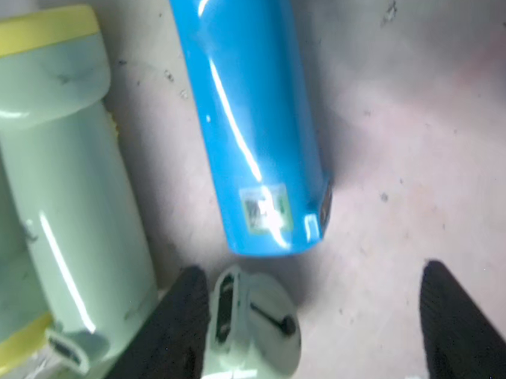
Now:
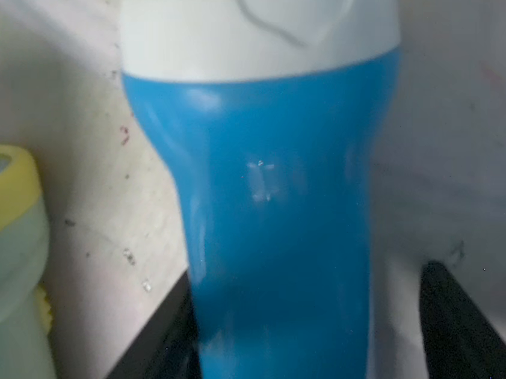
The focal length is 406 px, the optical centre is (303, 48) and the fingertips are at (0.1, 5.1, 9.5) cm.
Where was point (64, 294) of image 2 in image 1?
[124, 117]
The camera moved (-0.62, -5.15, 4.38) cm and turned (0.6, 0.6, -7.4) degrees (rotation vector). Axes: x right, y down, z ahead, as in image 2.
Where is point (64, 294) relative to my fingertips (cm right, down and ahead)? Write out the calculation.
Match in image 1: (124, 117)
Lens distortion: small
Corrected for the turn = (124, 117) rotated by (-0.6, -0.6, 7.4) degrees = (111, 98)
Disparity in y = 98 − 294 = -196 px
Pixels from centre = 98 − 48 = 50 px
Depth = (focal length × move down − pixels from centre × move ahead) / disparity = (406 × (-5.15) − 50 × 4.38) / (-196) = (-2090.9 − 219) / (-196) = -2309.9 / (-196) = 11.8 cm
Right of the camera ≈ -7.0 cm
Down from the camera ≈ 6.7 cm
From the fingertips = (right, down, depth) − fingertips = (-7.0, 6.7, 11.8) − (0.1, 5.1, 9.5) = (-7.1, 1.6, 2.3) cm
Between the fingers? no
